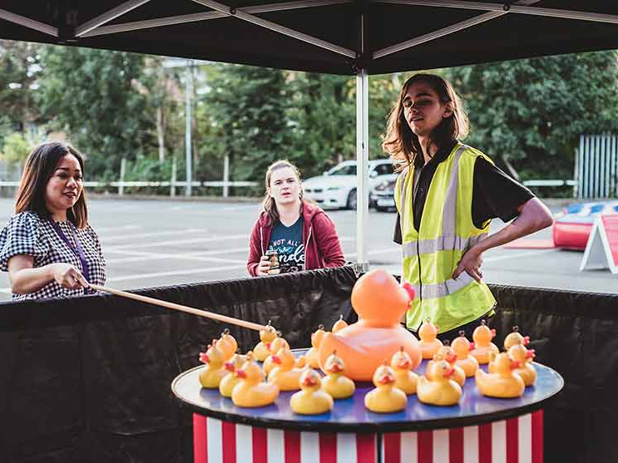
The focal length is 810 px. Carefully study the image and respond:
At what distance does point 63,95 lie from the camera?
111 feet

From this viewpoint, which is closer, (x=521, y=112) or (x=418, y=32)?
(x=418, y=32)

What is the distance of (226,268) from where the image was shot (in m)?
12.4

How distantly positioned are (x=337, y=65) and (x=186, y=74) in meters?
27.9

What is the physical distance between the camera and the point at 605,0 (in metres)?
4.25

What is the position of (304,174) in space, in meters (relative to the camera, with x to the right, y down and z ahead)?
(-0.19, -2.13, 30.66)

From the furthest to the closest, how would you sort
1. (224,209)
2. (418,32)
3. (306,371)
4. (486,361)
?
(224,209), (418,32), (486,361), (306,371)

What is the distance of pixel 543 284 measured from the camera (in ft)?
35.2

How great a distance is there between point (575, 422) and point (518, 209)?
1.36 m

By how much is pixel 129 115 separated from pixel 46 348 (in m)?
31.3

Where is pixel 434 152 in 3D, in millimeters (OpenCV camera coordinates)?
(527, -331, 3419)

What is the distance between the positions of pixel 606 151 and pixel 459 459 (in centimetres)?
2403

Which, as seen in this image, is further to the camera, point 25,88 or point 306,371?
point 25,88

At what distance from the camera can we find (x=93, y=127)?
34.1m

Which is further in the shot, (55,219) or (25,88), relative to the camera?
(25,88)

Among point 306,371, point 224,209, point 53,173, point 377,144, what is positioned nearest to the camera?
point 306,371

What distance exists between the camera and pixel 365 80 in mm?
5481

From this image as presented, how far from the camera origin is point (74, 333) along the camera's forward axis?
12.0 ft

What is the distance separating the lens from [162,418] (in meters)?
4.04

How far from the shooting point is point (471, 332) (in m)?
3.59

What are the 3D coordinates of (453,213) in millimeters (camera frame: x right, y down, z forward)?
(579, -73, 3264)

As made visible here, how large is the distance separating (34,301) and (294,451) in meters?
1.55

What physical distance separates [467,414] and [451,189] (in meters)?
1.08
